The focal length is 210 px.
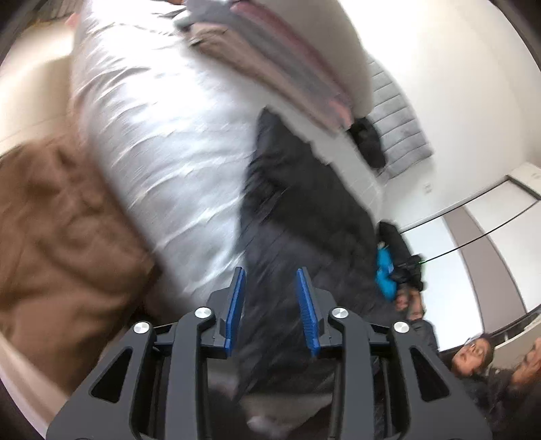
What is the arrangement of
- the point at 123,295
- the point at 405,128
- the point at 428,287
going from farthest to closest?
1. the point at 405,128
2. the point at 428,287
3. the point at 123,295

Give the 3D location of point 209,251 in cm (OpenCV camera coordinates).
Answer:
(-7.2, 3.9, 24.0)

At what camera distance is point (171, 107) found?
0.26 m

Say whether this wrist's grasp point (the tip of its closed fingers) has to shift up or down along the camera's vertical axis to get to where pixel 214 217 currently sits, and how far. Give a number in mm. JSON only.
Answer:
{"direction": "up", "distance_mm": 38}

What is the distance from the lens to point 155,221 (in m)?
0.21

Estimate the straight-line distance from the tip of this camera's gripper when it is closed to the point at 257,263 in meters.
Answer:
0.12

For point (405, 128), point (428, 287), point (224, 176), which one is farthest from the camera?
point (405, 128)

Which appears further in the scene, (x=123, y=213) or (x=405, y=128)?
(x=405, y=128)

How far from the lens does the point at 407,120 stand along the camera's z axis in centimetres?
158.2

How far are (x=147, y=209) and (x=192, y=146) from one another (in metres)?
0.11

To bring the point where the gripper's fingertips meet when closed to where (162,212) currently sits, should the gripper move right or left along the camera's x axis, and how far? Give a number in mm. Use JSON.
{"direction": "left", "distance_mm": 122}

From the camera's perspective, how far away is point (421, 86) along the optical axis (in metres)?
1.35

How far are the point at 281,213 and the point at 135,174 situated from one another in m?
0.21

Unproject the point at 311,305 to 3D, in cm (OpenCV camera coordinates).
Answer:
(1.8, 3.7, 8.4)

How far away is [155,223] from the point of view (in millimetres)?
209

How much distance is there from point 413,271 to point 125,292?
3.274 feet

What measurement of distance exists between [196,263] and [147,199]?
9.5 cm

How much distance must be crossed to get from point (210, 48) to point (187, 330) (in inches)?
26.06

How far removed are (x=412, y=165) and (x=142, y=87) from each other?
238.5 cm

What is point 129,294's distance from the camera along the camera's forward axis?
0.640ft

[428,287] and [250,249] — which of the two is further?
[428,287]

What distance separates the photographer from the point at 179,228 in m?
0.22

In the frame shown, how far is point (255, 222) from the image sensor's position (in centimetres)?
26.9

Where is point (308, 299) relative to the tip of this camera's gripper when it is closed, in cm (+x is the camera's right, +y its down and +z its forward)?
(1.8, 0.1, -4.2)

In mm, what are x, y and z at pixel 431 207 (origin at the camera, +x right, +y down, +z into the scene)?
(1875, -139, 1856)

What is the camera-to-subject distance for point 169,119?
0.813 feet

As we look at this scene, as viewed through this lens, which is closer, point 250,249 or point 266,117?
point 250,249
